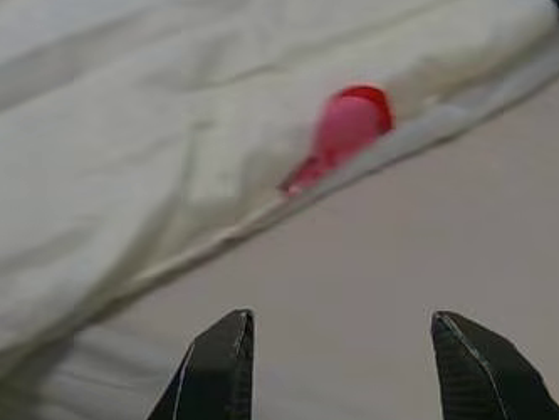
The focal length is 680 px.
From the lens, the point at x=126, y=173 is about 11.8 in away.
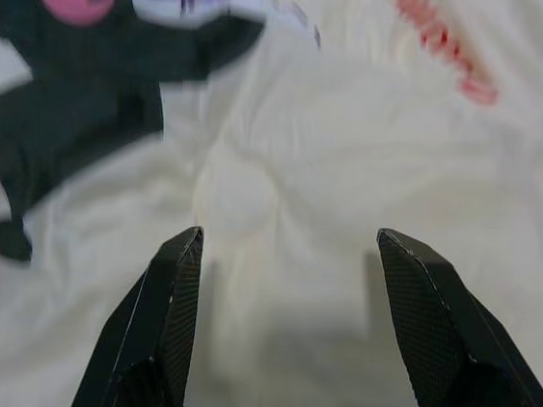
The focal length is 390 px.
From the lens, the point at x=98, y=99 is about 6.5 in away.
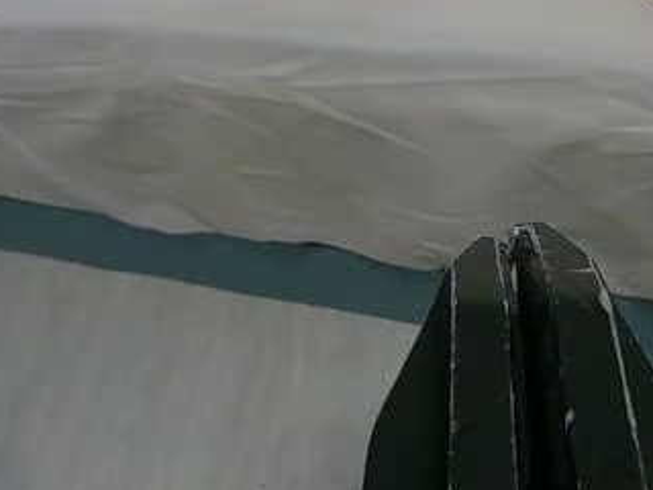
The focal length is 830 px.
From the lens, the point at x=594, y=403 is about 2.8 in away.
